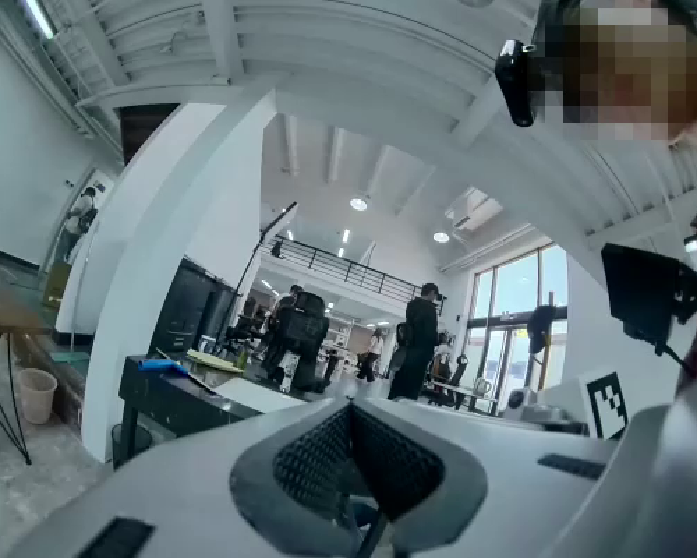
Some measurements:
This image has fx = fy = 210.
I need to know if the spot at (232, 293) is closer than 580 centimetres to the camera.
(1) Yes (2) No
1
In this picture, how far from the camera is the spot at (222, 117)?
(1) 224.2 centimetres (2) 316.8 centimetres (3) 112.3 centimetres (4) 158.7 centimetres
3
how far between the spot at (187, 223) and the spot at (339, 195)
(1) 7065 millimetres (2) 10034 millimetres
1
